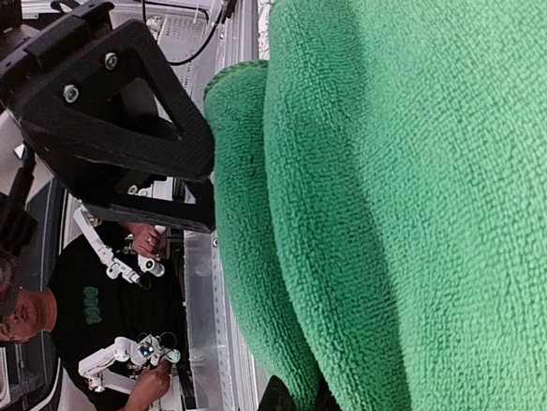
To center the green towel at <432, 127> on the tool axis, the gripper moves 3.1cm to the right and 7.8cm up.
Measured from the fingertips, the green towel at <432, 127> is 8.5cm away.
